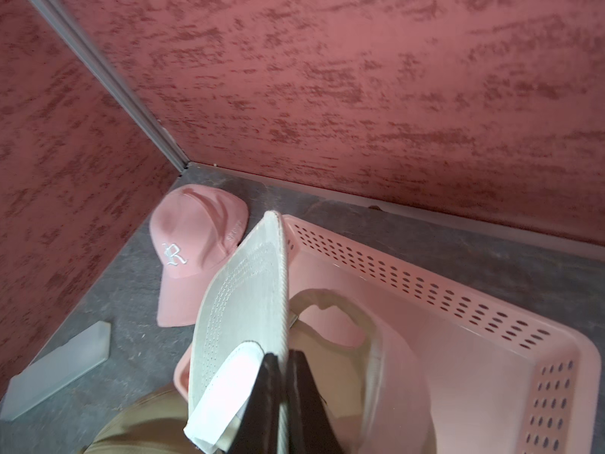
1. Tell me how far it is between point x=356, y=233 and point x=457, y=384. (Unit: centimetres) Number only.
22.0
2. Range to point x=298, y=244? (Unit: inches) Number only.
17.1
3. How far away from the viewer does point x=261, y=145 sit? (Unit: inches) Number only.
20.4
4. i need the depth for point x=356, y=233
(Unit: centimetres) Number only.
43.6
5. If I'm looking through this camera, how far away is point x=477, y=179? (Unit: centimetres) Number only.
35.4
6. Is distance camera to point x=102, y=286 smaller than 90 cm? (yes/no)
yes
